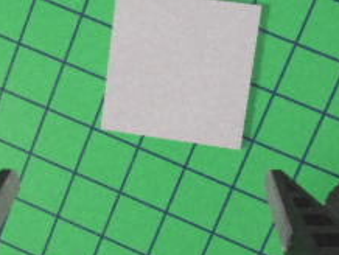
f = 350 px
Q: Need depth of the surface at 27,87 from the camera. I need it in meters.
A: Estimated at 0.186 meters.
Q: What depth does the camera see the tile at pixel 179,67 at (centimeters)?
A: The depth is 17.4 centimeters.
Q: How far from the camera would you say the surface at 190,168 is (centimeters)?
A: Its depth is about 18.6 centimeters.
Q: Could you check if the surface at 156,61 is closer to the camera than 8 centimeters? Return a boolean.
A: False
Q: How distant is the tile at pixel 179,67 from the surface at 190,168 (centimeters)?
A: It comes to 5.3 centimeters.
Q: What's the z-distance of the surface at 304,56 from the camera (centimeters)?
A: That's 17.0 centimeters.
